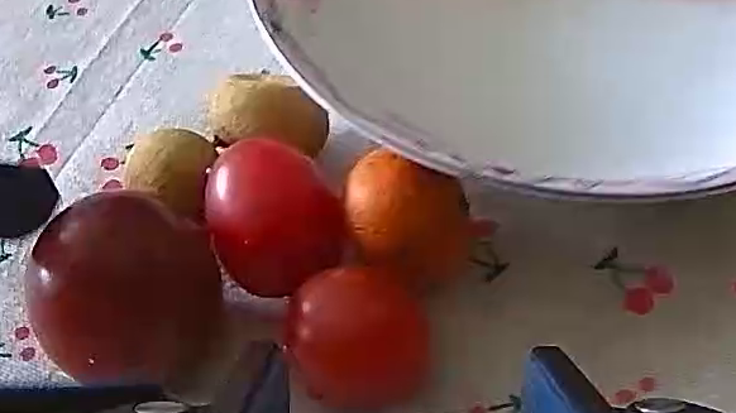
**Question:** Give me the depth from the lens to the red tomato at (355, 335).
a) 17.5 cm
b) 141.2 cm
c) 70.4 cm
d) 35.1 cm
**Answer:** a

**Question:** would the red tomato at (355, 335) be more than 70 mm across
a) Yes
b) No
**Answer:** b

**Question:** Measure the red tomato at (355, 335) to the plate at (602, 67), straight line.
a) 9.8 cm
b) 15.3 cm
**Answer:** a

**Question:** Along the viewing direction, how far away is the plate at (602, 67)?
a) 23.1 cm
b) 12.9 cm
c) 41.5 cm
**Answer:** a

